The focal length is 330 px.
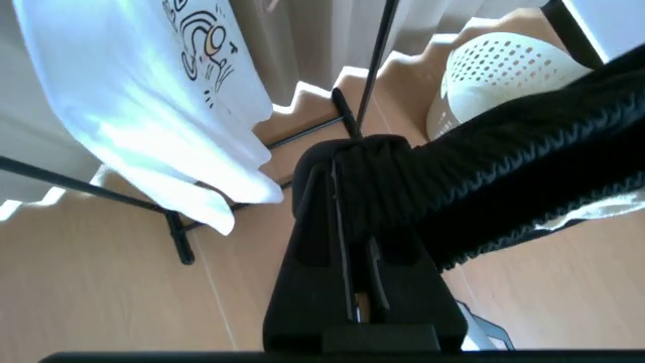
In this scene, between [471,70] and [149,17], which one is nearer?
[149,17]

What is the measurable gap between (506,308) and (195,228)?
115.6cm

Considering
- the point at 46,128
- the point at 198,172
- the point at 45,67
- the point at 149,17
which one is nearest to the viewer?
the point at 45,67

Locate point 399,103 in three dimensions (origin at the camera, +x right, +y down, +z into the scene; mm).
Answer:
(324, -314, 1318)

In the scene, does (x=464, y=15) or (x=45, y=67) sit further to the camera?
(x=464, y=15)

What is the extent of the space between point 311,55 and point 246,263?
0.76 m

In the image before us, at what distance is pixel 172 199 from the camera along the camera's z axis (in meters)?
0.36

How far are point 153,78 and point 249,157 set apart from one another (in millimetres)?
412

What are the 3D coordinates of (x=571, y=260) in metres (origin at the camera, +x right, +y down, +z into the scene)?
(0.919, 0.286, 1.180)

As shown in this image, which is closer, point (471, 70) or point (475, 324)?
point (475, 324)

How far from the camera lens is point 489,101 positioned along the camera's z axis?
1282 mm

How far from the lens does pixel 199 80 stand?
461mm

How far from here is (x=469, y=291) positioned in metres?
1.16

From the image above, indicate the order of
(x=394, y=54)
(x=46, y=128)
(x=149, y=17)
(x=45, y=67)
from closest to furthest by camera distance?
(x=45, y=67) → (x=149, y=17) → (x=46, y=128) → (x=394, y=54)

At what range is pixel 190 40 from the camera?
51.0 centimetres

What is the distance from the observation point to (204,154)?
406 millimetres

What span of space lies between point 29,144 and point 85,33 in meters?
0.89

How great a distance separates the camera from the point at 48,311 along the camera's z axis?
117.7 cm

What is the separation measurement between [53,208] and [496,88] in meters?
1.75

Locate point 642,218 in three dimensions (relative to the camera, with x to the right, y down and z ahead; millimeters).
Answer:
(1210, 136, 1215)

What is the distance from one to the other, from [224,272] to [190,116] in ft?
2.87

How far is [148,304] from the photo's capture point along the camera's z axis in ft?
3.87

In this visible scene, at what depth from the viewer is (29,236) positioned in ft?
4.07
